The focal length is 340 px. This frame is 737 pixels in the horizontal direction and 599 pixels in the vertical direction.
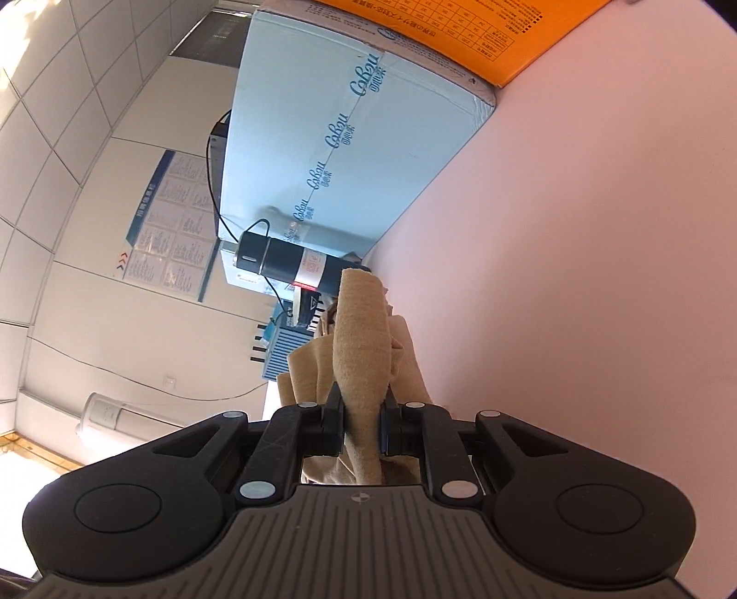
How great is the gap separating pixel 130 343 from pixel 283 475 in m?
2.67

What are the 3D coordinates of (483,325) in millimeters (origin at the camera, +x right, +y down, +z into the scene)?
(102, 14, 265)

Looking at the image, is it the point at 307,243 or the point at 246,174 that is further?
the point at 307,243

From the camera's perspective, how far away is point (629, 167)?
6.01 inches

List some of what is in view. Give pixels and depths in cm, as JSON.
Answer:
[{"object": "beige garment", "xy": [361, 341], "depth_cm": 12.0}]

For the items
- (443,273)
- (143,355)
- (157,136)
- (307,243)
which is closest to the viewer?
(443,273)

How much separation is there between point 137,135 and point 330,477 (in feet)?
10.88

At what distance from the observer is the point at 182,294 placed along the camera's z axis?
2330 mm

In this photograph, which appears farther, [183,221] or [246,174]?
[183,221]

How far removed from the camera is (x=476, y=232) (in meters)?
0.31

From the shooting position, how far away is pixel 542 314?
20.4cm

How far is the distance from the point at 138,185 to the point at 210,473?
119.25 inches

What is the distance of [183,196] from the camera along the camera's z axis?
2.42 metres

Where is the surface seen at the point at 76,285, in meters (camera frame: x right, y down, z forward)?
(-2.188, -0.176, 2.023)

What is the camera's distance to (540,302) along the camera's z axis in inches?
8.25

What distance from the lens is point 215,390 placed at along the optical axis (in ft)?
7.53

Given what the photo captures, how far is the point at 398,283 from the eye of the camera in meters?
0.46

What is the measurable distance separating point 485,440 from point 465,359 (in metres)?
0.20
